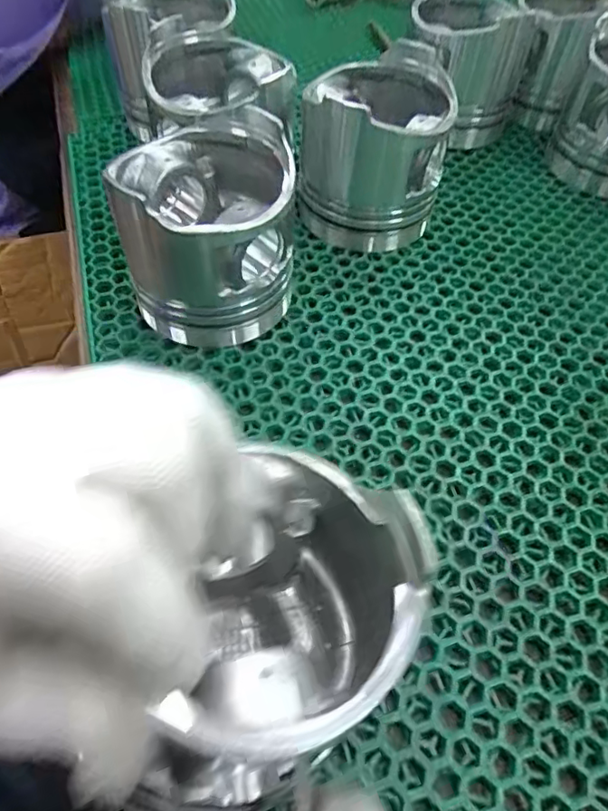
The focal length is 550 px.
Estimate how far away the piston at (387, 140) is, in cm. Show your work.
Edge pixels: (388, 52), (388, 252)
Actual size ≈ 12.7 cm
Size in pixels = 252 − 52 = 200 px
Distance from the camera = focal length × actual size ÷ size in pixels = 550 × 12.7 ÷ 200 = 34.9 cm
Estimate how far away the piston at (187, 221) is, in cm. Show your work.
Edge pixels: (210, 122), (209, 348)
Actual size ≈ 12.2 cm
Size in pixels = √((210 − 209)² + (348 − 122)²) = 226 px
Distance from the camera = focal length × actual size ÷ size in pixels = 550 × 12.2 ÷ 226 = 29.7 cm
